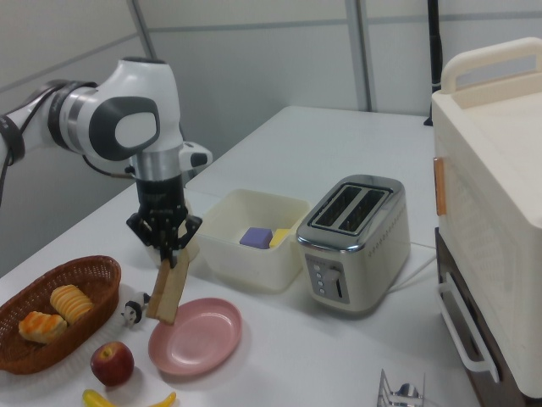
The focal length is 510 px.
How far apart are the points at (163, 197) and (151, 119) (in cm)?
14.6
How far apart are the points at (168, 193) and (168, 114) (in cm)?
13.0
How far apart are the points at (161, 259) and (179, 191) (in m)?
0.145
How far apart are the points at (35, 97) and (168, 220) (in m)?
0.275
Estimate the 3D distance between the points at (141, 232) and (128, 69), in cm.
28.9
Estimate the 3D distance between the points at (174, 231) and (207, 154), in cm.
15.0
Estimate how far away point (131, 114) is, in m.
0.703
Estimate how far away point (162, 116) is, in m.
0.769
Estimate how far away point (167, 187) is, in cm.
82.5
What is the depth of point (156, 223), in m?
0.869
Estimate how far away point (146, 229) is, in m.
0.904
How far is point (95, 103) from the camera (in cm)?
69.2
